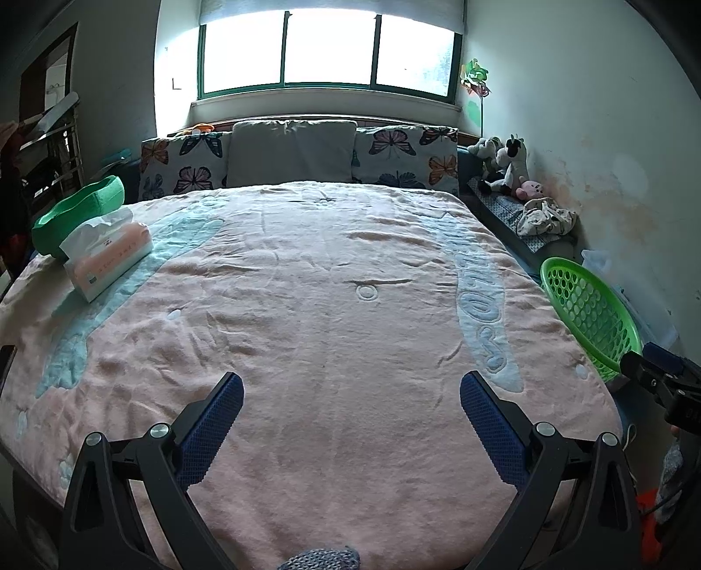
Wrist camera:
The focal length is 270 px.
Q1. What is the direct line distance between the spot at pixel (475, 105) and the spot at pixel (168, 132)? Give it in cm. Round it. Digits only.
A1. 194

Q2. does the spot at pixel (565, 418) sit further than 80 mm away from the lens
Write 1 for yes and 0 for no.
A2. 1

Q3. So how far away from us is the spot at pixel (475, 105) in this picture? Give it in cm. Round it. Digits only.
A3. 126

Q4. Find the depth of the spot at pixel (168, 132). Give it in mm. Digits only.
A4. 1153

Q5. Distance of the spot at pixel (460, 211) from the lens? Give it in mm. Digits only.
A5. 539

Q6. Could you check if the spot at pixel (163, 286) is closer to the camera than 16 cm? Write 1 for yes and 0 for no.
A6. 0

